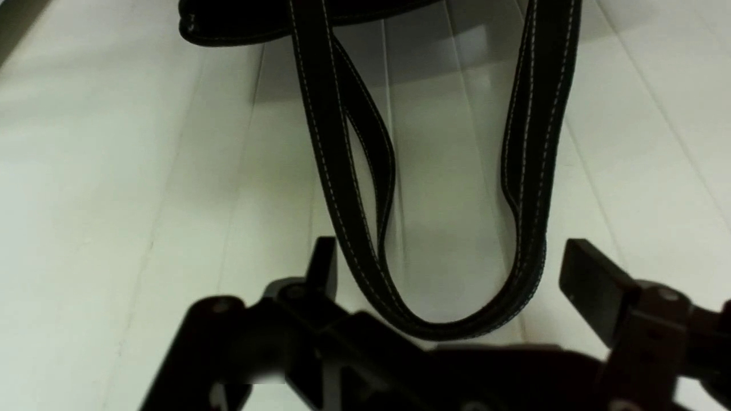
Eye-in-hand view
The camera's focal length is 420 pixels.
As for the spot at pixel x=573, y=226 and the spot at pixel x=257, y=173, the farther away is the spot at pixel x=257, y=173.
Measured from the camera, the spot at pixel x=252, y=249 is 39.4 centimetres away.
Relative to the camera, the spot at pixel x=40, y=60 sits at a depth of 68.4 centimetres.
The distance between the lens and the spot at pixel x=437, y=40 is 50.1 centimetres.
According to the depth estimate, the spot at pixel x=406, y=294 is 33.8 centimetres from the camera.
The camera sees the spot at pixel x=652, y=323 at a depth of 9.5 centimetres.
